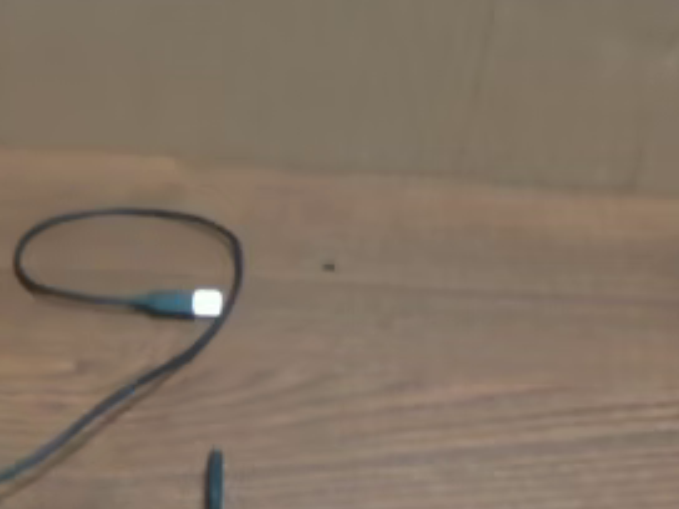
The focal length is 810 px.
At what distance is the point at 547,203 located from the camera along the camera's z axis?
644mm

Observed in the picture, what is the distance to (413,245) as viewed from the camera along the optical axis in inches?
22.15

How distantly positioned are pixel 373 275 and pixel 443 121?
0.176 meters

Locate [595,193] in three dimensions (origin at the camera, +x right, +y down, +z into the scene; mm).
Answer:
(210, -50, 668)

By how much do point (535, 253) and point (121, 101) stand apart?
0.328 m

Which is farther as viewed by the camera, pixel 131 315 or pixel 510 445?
pixel 131 315

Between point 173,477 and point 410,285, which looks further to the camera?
point 410,285

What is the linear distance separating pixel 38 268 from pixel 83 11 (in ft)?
0.678

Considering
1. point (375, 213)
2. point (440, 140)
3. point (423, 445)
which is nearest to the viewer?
point (423, 445)

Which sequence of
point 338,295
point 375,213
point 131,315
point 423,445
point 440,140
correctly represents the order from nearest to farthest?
point 423,445
point 131,315
point 338,295
point 375,213
point 440,140

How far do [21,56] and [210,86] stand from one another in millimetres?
139

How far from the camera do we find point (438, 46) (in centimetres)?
61.1

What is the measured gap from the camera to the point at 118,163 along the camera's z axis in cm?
61.8

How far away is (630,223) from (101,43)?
1.383ft

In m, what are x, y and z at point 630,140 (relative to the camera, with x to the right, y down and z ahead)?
(0.235, -0.092, 0.658)

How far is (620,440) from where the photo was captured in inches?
16.36

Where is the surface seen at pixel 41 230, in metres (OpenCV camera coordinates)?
(-0.193, -0.015, 0.525)

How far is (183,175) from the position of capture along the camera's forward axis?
0.613 metres

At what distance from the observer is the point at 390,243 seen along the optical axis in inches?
22.14

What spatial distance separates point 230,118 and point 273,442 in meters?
0.316

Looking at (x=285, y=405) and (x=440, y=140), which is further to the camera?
(x=440, y=140)

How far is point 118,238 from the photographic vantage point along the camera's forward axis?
1.738ft

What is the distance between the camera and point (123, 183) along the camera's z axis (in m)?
0.592
